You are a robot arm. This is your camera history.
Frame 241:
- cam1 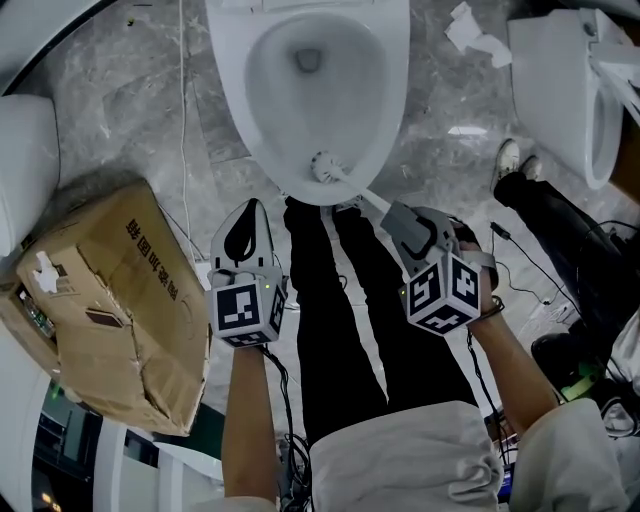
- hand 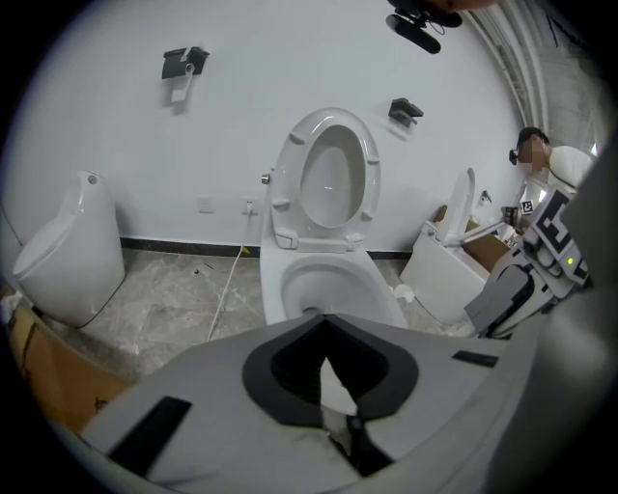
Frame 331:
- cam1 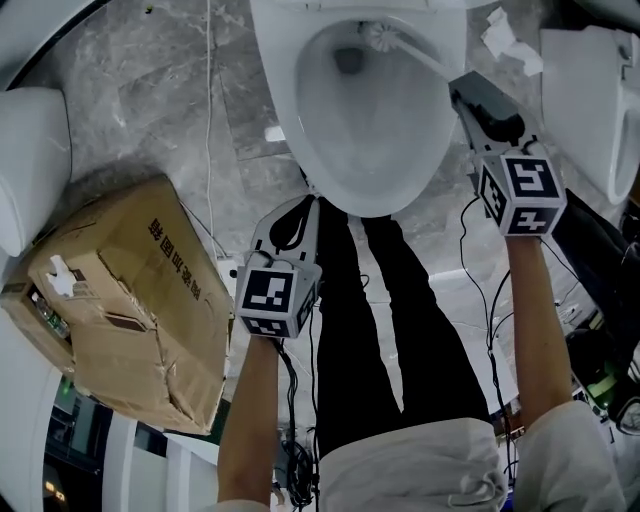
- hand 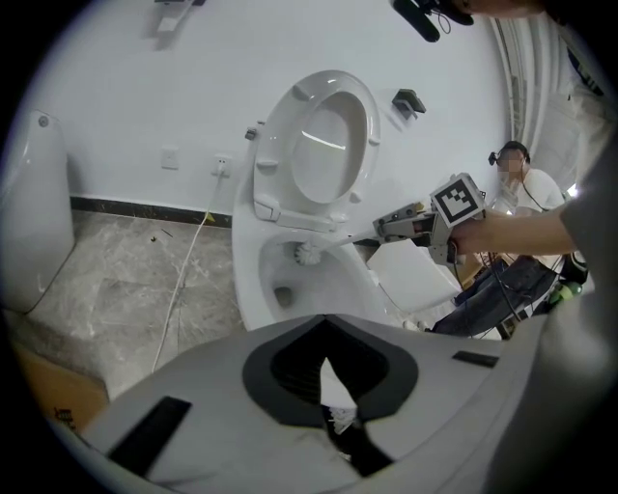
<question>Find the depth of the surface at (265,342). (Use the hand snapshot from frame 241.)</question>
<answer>2.6 inches</answer>
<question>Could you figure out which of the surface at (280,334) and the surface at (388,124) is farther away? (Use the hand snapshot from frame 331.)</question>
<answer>The surface at (388,124)</answer>
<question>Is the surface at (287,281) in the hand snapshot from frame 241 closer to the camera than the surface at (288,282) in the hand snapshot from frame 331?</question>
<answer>Yes</answer>
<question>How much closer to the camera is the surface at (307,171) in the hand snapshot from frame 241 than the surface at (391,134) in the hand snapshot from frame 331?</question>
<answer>9.8 inches</answer>
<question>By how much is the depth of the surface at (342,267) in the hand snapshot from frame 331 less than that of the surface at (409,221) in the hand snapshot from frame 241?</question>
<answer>23.8 inches</answer>
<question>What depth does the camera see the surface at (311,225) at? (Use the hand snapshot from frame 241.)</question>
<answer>16.8 inches</answer>
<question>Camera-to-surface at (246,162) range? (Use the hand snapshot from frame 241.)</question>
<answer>23.0 inches</answer>
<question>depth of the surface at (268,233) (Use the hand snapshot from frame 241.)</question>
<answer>17.7 inches</answer>
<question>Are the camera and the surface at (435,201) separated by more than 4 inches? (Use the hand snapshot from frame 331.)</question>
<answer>Yes</answer>
